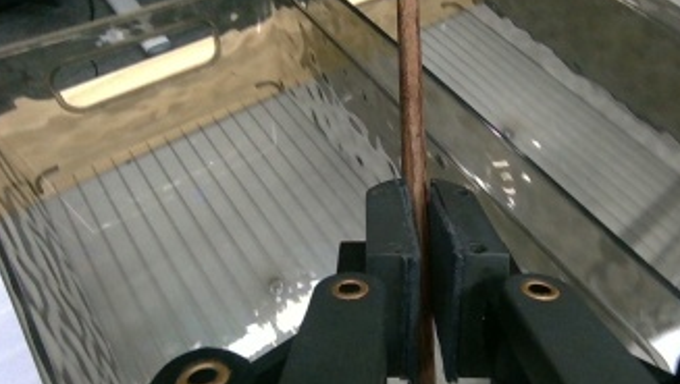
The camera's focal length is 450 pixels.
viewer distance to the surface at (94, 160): 261 mm.
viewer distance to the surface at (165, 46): 264 mm.
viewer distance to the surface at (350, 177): 265 mm.
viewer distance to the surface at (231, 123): 283 mm.
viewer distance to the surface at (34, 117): 229 mm.
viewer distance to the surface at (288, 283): 229 mm.
